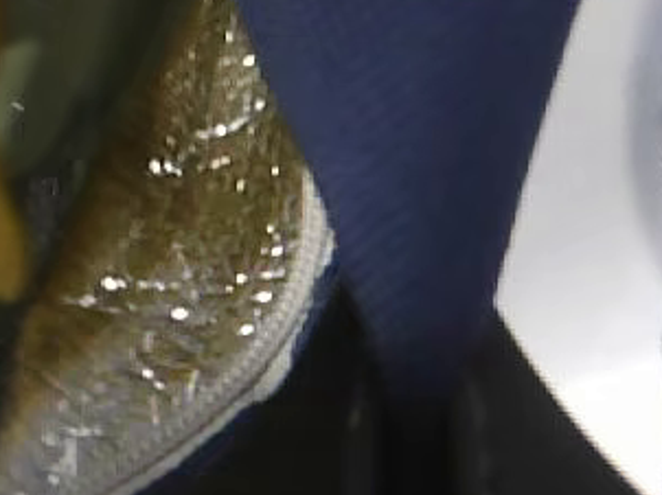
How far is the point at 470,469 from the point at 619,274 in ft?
0.566

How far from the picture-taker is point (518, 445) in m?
0.084

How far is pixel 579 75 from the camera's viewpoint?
230 millimetres

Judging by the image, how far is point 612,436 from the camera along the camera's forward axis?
0.260 meters

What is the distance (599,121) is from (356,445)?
16.4 cm

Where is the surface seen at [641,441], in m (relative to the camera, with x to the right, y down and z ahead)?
(0.073, 0.046, 0.257)

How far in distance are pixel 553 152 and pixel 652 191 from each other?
0.024 m

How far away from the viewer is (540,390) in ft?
0.303

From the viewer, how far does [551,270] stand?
0.827ft

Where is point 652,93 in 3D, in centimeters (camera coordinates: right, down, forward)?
(6.9, -3.3, 22.4)

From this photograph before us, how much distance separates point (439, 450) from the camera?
0.317ft

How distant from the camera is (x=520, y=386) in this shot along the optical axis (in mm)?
93

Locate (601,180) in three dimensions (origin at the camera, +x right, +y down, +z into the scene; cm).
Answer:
(6.1, -1.5, 23.9)

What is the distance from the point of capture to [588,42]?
225 millimetres

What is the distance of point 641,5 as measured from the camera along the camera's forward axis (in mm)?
217
